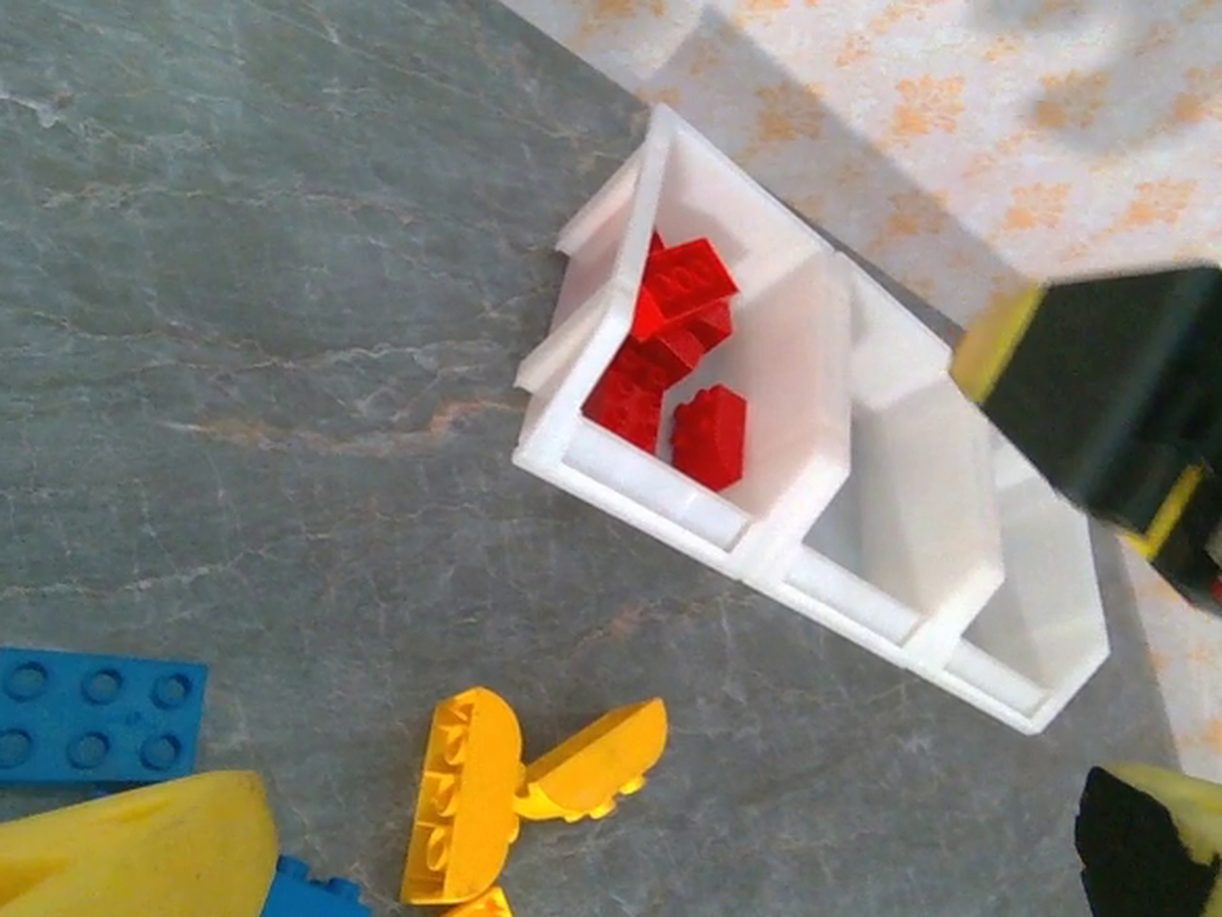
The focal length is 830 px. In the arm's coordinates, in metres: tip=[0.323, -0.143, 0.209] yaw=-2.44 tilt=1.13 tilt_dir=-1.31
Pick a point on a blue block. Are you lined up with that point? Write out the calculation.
Blue block: pixel (86, 717)
Where the gripper would land if lowered straight down: (201, 891)
Error right in the image ≈ -0.041 m
Error up in the image ≈ 0.038 m
Image right, in the arm's axes = (cos(yaw), sin(yaw)) = (cos(-2.44), sin(-2.44)) = (-0.764, -0.645)
Image up, in the arm's axes = (-sin(yaw), cos(yaw)) = (0.645, -0.764)
Move = error right × image right + error up × image up = -0.041 × (-0.764, -0.645) + 0.038 × (0.645, -0.764) = (0.056, -0.003) m
Goal = tip + move = (0.323, -0.143) + (0.056, -0.003) = (0.379, -0.146) m
Length of the move = √(0.056² + (-0.003)²) = 0.056 m
Lined up (within 0.02 m)? 0.056 ≥ 0.02, so no
